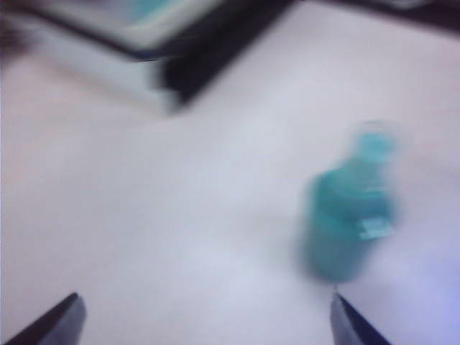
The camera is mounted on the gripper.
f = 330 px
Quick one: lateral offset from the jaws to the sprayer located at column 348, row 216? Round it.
Right: 6 cm.
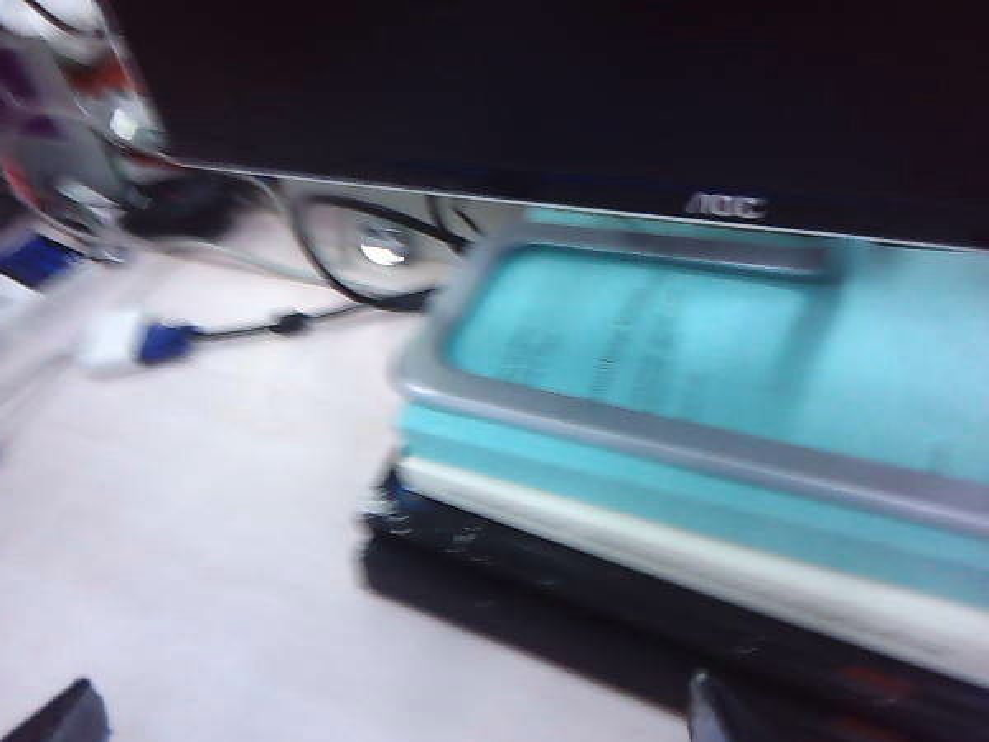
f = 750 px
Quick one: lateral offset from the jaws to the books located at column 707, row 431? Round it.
Right: 10 cm.
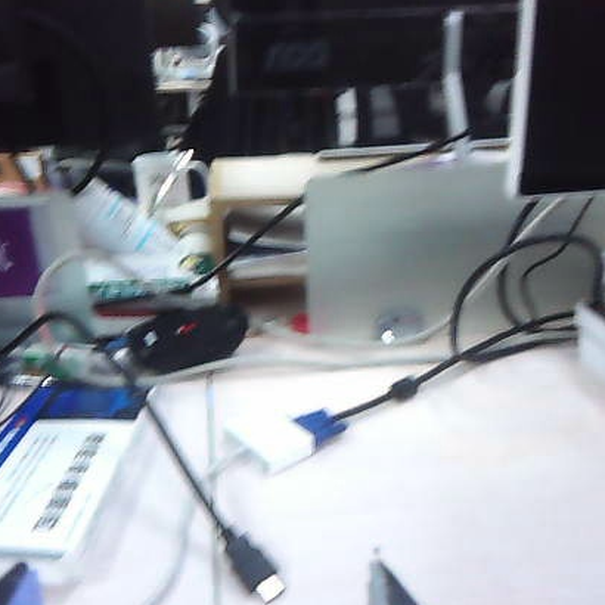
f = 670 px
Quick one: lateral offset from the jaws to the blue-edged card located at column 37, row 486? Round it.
Left: 13 cm.
